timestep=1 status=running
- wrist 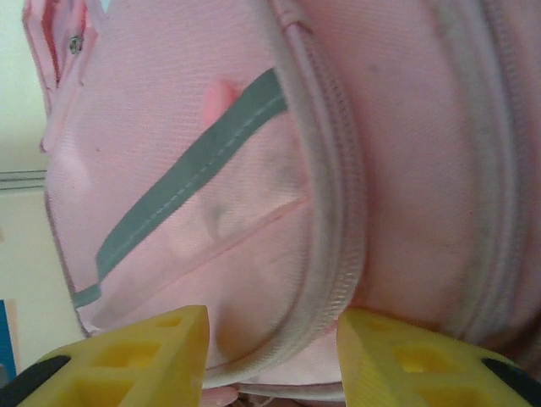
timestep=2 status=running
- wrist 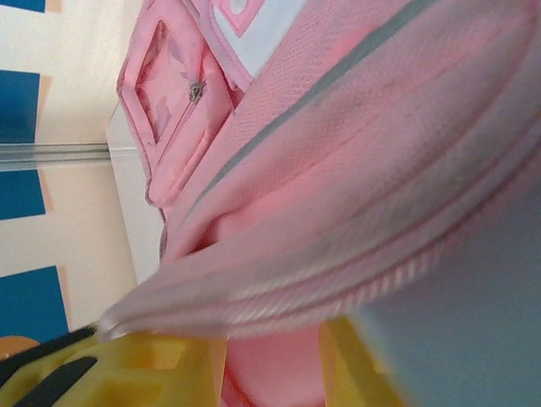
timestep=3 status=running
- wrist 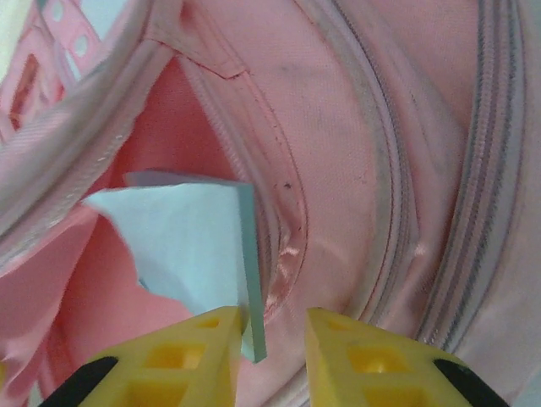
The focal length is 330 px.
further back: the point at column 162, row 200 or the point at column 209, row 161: The point at column 209, row 161
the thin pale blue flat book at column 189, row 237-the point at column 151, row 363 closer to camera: The point at column 151, row 363
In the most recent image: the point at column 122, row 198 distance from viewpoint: 12.2 centimetres
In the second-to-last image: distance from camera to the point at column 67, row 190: 71.2 centimetres
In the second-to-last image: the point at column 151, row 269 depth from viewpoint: 60.4 centimetres
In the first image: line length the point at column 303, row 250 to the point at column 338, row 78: 3.8 centimetres
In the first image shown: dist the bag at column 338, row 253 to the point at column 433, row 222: 2.2 centimetres
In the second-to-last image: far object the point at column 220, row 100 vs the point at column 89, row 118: The point at column 89, row 118
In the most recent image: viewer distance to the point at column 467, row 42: 10.2 centimetres
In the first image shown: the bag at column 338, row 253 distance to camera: 7.4 centimetres
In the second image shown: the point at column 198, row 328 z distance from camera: 7.4 centimetres
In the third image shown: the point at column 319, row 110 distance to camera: 12.2 centimetres
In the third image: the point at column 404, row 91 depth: 10.8 centimetres
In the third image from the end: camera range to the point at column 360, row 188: 7.2 centimetres
